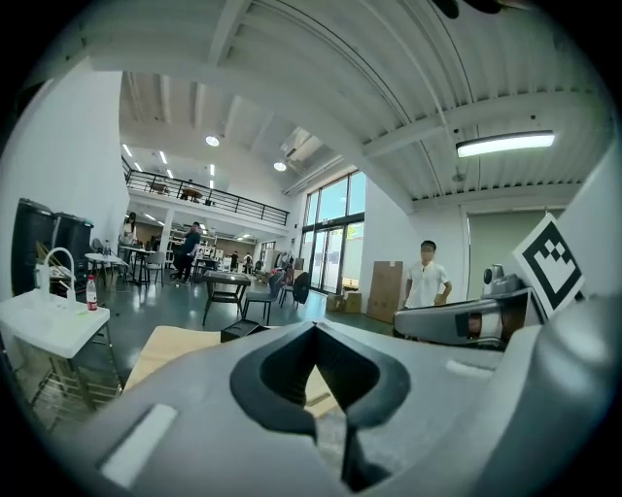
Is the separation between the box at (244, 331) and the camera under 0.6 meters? no
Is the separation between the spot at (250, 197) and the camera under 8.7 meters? yes
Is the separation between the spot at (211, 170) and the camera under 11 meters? yes
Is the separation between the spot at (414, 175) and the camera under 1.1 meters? no
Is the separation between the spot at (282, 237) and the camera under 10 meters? yes
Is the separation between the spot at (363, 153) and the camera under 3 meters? yes
